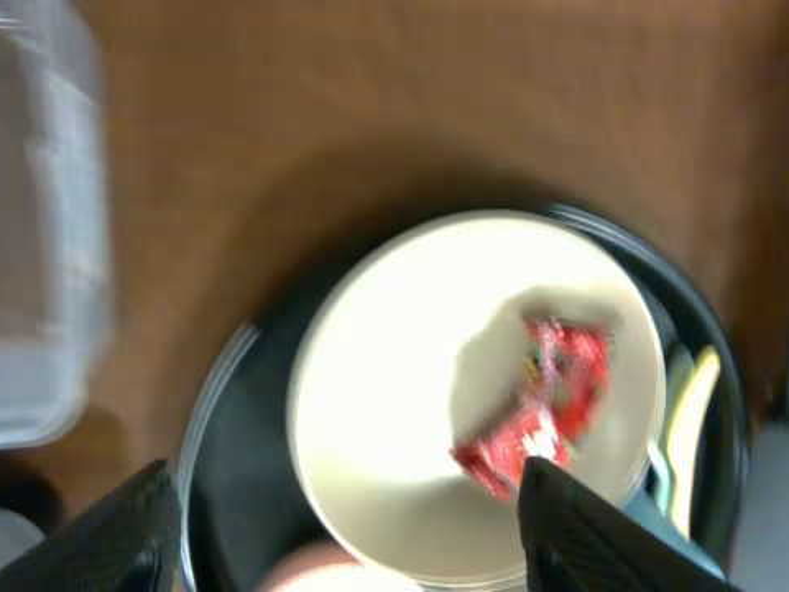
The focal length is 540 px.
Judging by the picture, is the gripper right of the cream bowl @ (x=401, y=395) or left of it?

left

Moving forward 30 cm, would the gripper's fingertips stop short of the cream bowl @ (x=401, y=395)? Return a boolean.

false

